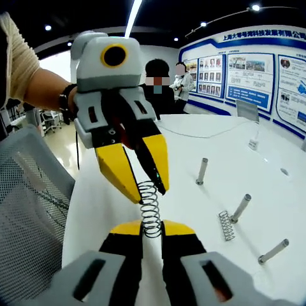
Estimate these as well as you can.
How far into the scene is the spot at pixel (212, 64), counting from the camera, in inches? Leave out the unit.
98.6
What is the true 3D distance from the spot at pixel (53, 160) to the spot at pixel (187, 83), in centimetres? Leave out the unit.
253.2
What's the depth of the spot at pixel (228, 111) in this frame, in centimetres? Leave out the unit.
244.9
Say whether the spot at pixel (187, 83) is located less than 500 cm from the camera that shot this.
Yes.
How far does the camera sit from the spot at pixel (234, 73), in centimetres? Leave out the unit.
195.9
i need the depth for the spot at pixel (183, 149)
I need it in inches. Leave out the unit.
15.7
